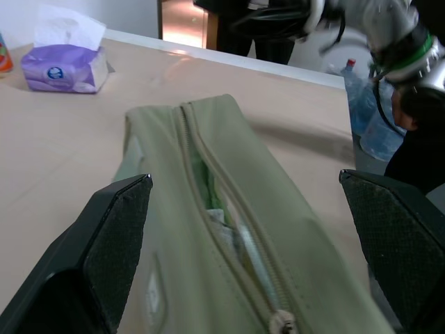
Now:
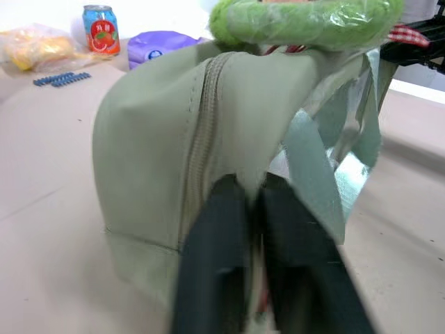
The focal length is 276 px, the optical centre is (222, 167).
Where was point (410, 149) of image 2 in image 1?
[295, 131]
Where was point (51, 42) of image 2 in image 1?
out of view
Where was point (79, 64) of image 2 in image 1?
out of view
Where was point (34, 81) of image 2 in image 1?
out of view
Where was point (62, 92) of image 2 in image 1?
out of view
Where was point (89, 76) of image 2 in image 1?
out of view
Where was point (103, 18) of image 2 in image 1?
out of view
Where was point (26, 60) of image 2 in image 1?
out of view
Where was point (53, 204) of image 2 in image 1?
out of view
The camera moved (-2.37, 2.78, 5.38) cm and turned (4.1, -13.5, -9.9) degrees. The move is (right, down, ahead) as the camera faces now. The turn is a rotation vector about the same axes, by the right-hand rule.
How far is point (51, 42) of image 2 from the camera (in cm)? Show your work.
Match in image 1: out of view, so can't triangulate
Estimated depth ≈ 49.7 cm
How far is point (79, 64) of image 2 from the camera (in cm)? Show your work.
Match in image 1: out of view, so can't triangulate
Estimated depth ≈ 49.8 cm
